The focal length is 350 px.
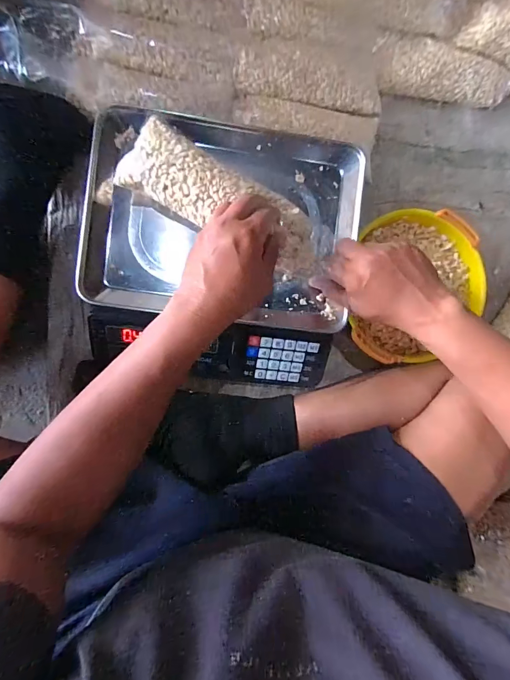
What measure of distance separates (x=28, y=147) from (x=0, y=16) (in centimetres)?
15.9

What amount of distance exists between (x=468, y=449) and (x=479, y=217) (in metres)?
0.402

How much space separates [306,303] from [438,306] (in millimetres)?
154

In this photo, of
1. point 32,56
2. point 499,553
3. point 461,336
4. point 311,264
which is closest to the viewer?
point 461,336

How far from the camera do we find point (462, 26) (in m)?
0.538

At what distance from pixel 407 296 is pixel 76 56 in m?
0.545

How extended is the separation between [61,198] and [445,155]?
60.9cm

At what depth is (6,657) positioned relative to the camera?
0.677ft

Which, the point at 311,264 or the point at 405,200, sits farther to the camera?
the point at 405,200

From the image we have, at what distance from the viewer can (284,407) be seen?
0.509 metres

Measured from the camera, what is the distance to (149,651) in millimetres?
215

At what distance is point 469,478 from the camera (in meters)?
0.428

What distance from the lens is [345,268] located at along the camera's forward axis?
0.386m

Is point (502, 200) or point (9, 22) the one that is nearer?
point (9, 22)

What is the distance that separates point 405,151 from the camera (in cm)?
57.5

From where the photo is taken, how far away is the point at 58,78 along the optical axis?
479mm

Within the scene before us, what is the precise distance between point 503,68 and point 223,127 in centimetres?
46.5

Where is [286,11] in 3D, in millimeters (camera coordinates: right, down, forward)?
(45, -467, 505)

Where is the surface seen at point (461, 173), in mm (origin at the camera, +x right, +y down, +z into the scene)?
(347, -279, 596)

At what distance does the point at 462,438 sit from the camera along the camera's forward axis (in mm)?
415

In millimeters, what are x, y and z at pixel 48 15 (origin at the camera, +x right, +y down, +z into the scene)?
(-275, -431, 471)

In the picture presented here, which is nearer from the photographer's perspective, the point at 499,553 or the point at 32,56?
the point at 32,56

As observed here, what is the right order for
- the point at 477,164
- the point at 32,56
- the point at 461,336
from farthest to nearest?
the point at 477,164
the point at 32,56
the point at 461,336
